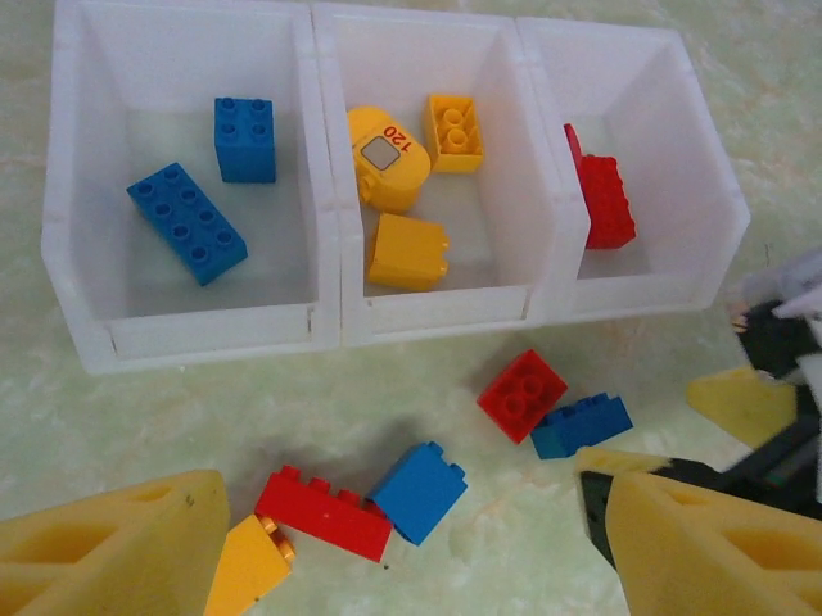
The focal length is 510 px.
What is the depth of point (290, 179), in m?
0.321
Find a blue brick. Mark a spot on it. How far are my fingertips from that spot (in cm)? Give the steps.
Where the fingertips would meet: at (416, 465), depth ~ 9.5 cm
Blue brick: at (170, 199), depth ~ 27.8 cm
Forward = object depth - fingertip depth = 27.8 - 9.5 = 18.3 cm
Right of the fingertips ~ -13.4 cm
Down from the fingertips ~ -9.0 cm
Straight-line distance = sqrt(forward**2 + right**2 + down**2) = sqrt(18.3**2 + (-13.4)**2 + (-9.0)**2) = 24.4 cm
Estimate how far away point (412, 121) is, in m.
0.352
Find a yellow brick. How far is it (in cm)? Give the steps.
Position in the image: (406, 259)
Edges: (371, 246), (444, 260)
Size in the image = sqrt((444 - 371)**2 + (260 - 246)**2) = 74 px
True size ~ 4.3 cm
Depth = focal length * true size / size in the image = 510 * 4.3 / 74 = 29.6 cm
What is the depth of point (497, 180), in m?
0.321
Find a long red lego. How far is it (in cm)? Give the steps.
Position in the image: (349, 522)
Edges: (266, 488), (389, 535)
Size in the image = sqrt((389 - 266)**2 + (535 - 488)**2) = 132 px
True size ~ 6.3 cm
Depth = focal length * true size / size in the image = 510 * 6.3 / 132 = 24.3 cm
